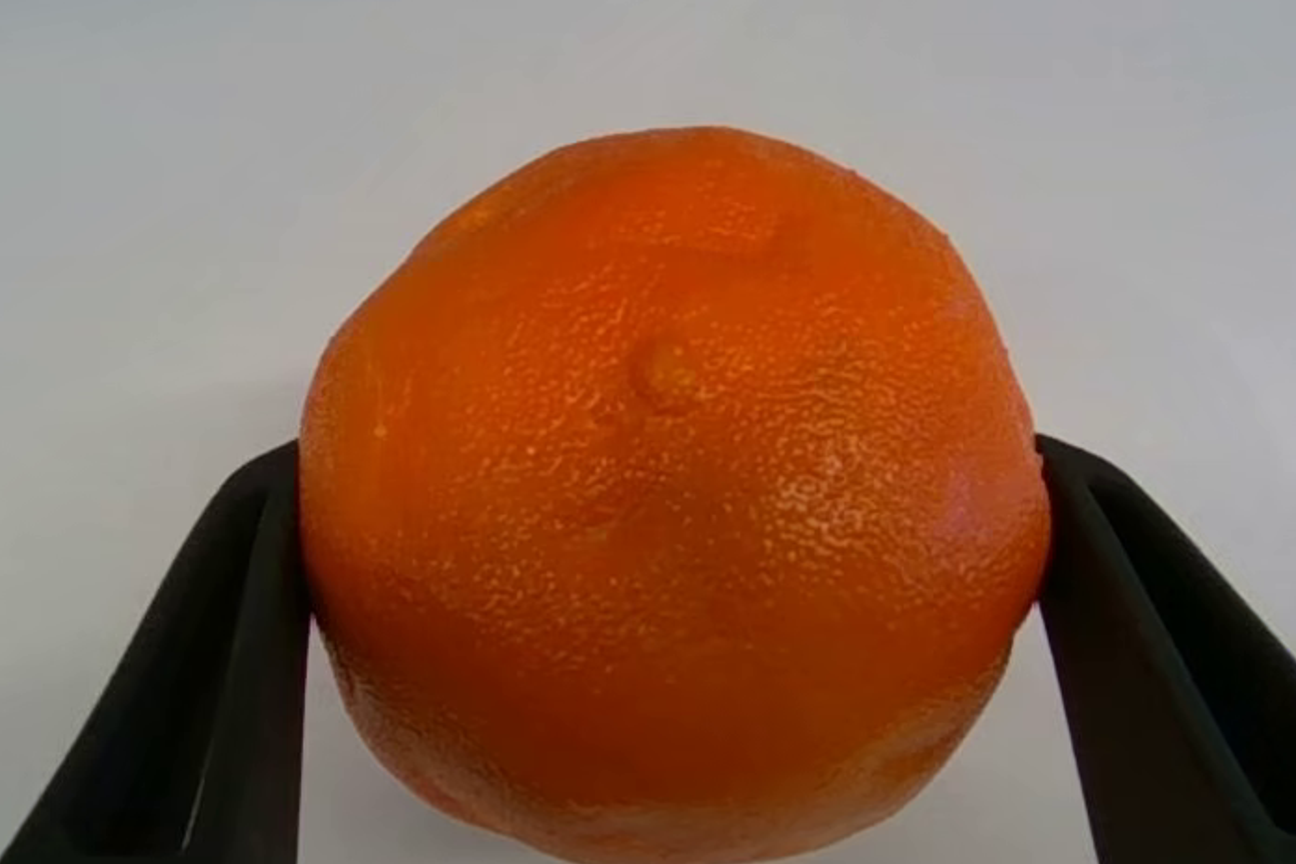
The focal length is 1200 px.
true width of the orange located at (679, 498) (cm) = 6.2
